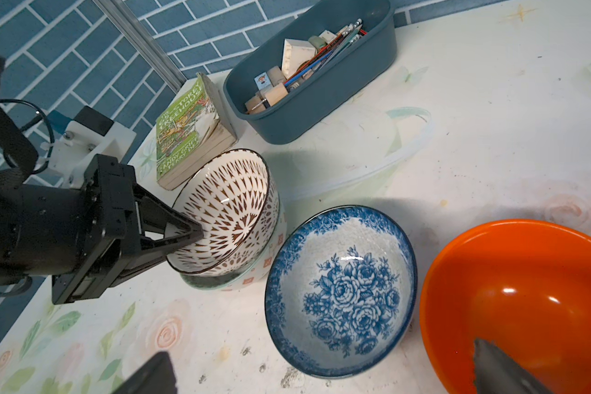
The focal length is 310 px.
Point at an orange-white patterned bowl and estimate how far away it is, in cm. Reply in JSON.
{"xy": [228, 197], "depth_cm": 32.7}
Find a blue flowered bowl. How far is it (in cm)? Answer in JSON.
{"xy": [342, 281], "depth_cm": 27.1}
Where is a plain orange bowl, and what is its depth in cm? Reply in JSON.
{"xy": [527, 287], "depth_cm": 20.5}
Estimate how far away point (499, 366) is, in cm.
8.2
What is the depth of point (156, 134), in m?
0.559
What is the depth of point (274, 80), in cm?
47.8
